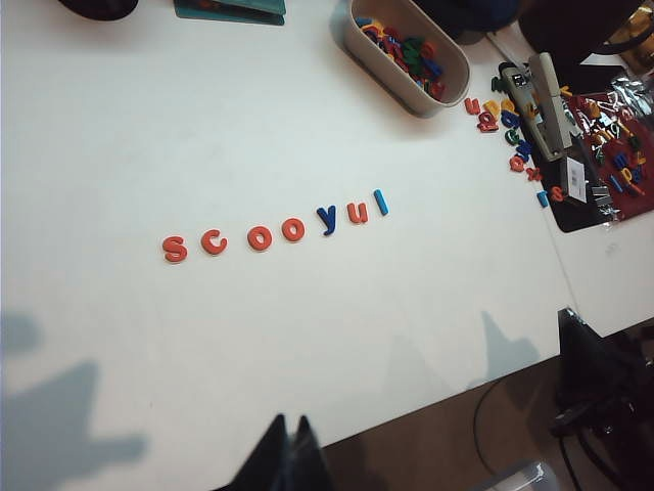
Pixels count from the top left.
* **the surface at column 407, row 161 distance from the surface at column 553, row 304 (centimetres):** 29
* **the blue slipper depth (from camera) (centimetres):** Not in this picture.
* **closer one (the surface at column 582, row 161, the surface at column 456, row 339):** surface at column 456, row 339
